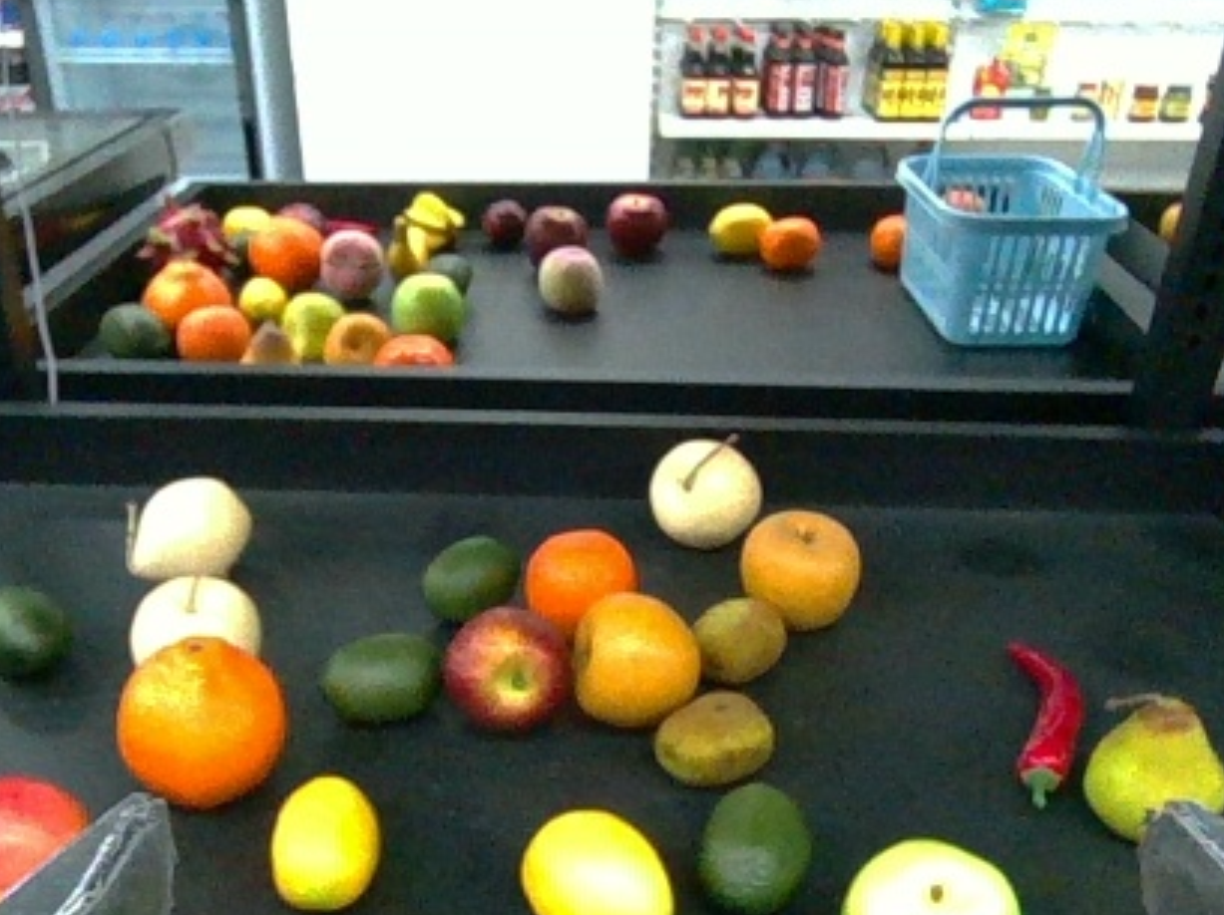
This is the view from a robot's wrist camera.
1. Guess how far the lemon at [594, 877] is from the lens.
That's 599mm.
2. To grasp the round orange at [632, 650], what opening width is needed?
79mm
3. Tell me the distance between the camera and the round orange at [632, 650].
Looks like 736mm.
